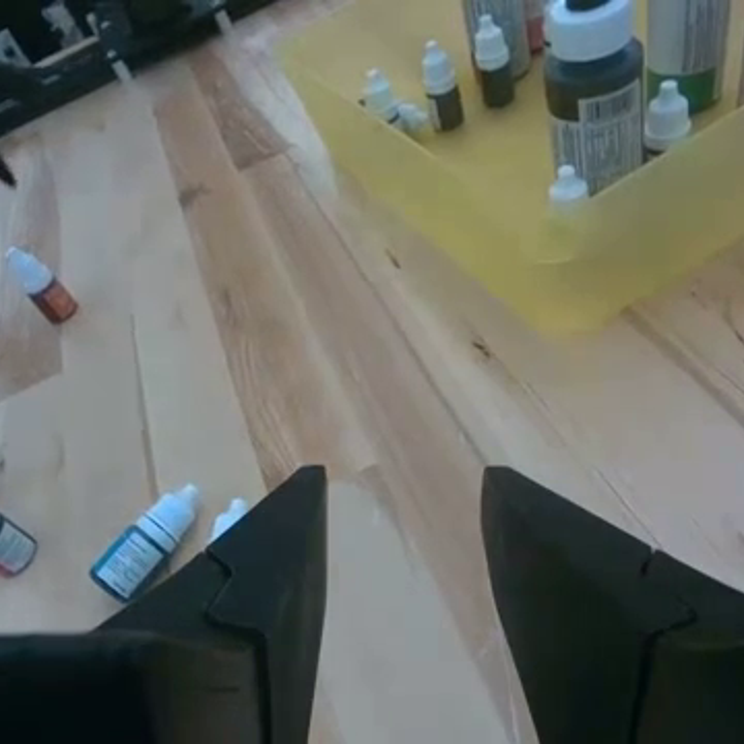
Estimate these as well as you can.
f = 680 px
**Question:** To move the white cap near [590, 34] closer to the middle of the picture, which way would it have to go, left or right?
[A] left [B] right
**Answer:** A

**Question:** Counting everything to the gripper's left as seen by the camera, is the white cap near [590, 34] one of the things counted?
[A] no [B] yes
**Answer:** A

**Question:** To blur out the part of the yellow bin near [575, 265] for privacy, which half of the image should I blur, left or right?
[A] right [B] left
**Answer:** A

